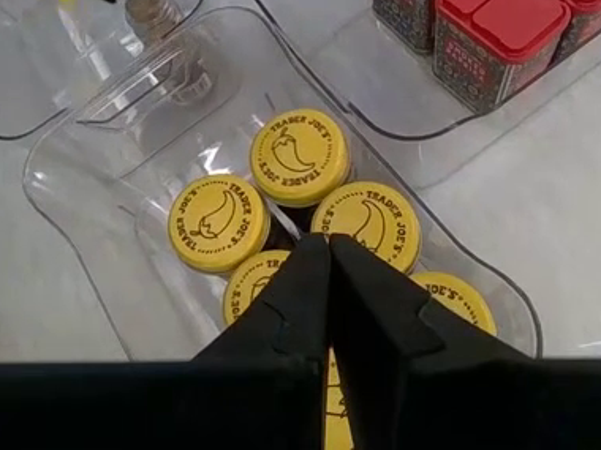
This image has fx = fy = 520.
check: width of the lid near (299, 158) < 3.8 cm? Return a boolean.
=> false
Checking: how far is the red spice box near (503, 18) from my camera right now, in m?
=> It's about 0.285 m away.
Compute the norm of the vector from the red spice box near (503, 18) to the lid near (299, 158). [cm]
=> I get 14.2 cm.
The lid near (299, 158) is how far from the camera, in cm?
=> Looks like 25.6 cm.
